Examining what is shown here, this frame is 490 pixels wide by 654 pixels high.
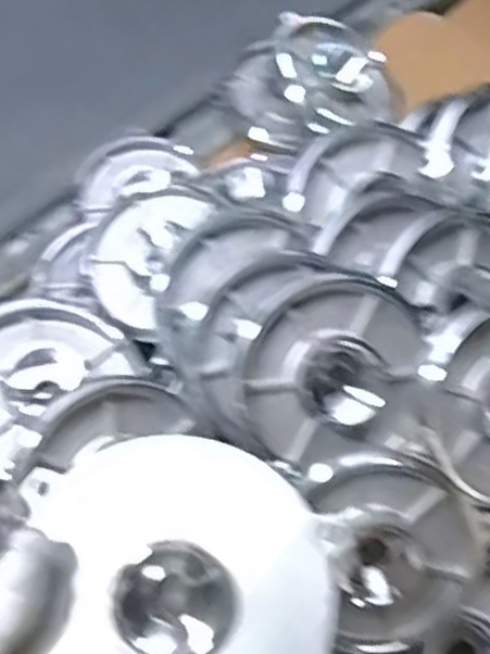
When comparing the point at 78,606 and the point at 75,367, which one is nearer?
the point at 78,606

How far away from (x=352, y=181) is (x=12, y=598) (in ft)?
1.154

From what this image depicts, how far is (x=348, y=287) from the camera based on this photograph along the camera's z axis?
468 millimetres

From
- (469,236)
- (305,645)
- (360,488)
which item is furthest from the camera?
(469,236)

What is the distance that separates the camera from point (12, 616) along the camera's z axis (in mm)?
289

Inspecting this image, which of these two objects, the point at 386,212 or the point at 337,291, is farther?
the point at 386,212

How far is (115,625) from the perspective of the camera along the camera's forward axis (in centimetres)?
30.3

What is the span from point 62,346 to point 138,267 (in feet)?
0.362

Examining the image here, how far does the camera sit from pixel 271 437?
0.459 meters

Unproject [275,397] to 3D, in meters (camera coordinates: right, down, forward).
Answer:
(0.016, 0.037, 0.459)

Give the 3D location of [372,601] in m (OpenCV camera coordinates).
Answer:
(0.065, 0.141, 0.441)

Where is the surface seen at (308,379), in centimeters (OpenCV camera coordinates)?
(3.4, 2.8, 46.4)

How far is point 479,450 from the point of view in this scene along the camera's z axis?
472 millimetres

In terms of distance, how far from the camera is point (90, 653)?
301 millimetres

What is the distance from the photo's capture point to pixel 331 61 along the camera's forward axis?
722 mm

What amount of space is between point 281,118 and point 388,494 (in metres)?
0.415

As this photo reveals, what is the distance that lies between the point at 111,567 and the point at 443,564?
0.218m

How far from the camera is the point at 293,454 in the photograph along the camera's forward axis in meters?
0.459

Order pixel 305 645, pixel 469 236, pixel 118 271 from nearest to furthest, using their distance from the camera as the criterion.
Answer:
pixel 305 645 < pixel 469 236 < pixel 118 271

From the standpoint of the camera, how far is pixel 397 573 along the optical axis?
454 mm

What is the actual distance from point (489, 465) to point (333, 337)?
113 millimetres

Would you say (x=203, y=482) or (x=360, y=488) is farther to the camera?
(x=360, y=488)

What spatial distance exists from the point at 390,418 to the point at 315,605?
174 mm
